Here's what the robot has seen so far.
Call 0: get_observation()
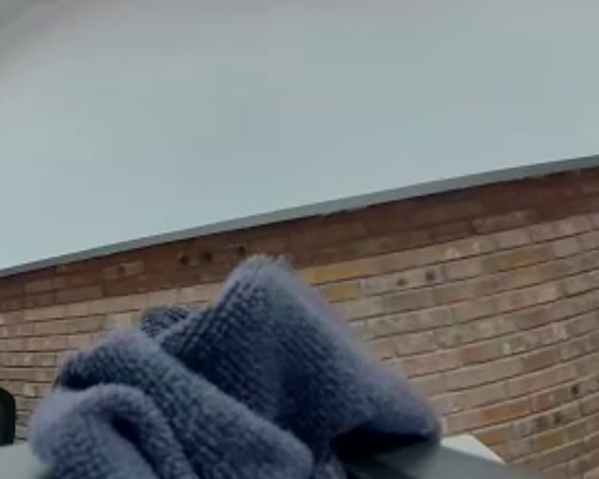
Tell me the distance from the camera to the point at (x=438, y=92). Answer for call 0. ~938 millimetres
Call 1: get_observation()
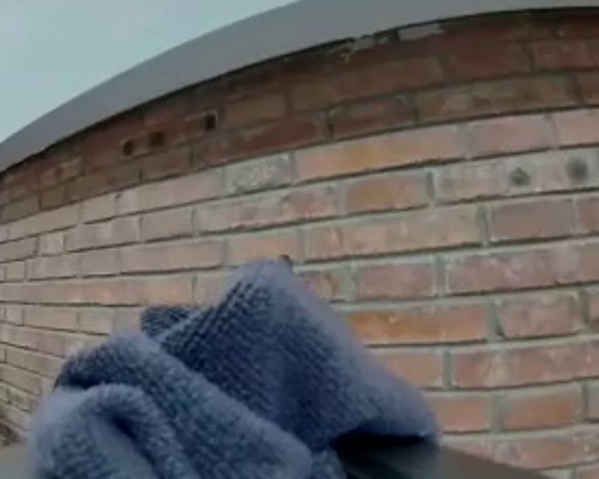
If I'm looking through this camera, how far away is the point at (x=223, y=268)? ~505 millimetres
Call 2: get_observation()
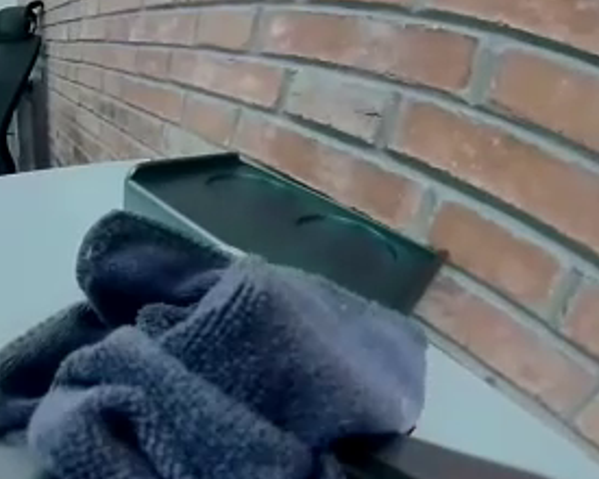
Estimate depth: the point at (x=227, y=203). ~265 millimetres
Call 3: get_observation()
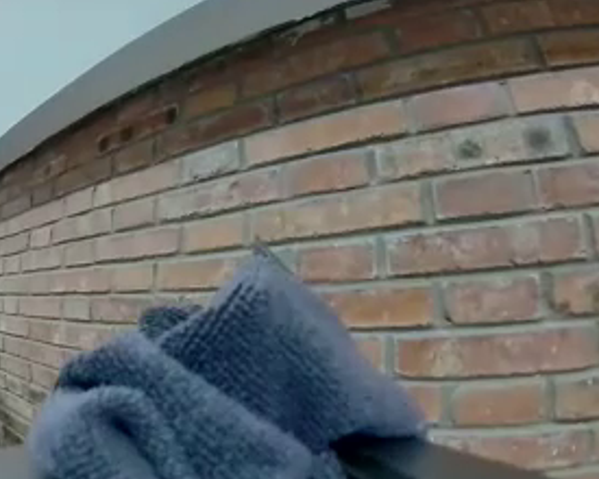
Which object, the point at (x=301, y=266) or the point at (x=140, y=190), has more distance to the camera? The point at (x=140, y=190)
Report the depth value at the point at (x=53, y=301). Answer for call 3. ~629 millimetres
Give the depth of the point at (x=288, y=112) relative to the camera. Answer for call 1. ~507 millimetres
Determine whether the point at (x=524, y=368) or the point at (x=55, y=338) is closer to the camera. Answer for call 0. The point at (x=524, y=368)
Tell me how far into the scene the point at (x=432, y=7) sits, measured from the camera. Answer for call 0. ~1031 millimetres
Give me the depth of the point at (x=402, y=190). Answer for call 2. ~280 millimetres
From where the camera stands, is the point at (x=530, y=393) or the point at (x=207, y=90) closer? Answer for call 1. The point at (x=530, y=393)
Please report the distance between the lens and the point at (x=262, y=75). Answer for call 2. ~346 millimetres
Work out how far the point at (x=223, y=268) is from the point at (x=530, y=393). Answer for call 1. ~463 millimetres
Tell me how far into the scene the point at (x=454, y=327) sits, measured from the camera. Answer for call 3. ~366 millimetres
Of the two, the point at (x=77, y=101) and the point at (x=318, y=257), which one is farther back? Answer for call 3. The point at (x=77, y=101)
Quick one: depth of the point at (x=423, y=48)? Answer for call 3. ~409 millimetres
